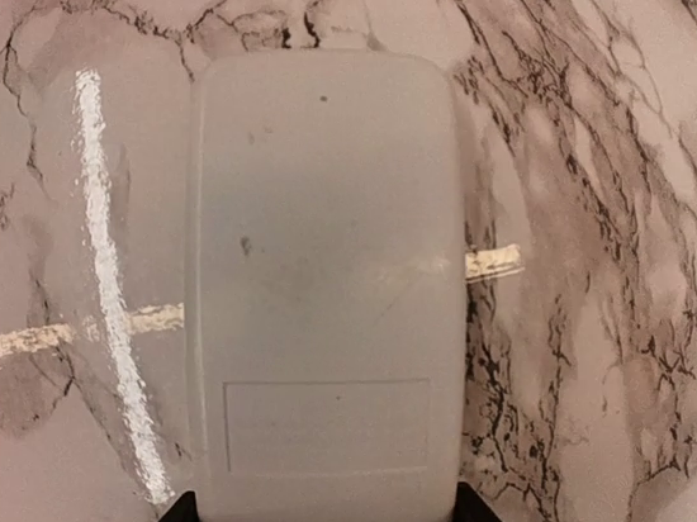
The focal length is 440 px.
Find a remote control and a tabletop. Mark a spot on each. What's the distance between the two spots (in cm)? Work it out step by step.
Remote control: at (326, 307), depth: about 7.6 cm
Tabletop: at (34, 408), depth: about 9.6 cm
Difference across the image: about 8.1 cm
Depth difference = 9.6 - 7.6 = 2.0 cm
Straight-line distance = sqrt(difference across the image^2 + depth difference^2) = sqrt(8.1^2 + 2.0^2) = 8.3 cm
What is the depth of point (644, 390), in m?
0.095
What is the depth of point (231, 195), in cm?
7.6
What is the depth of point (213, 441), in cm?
7.6
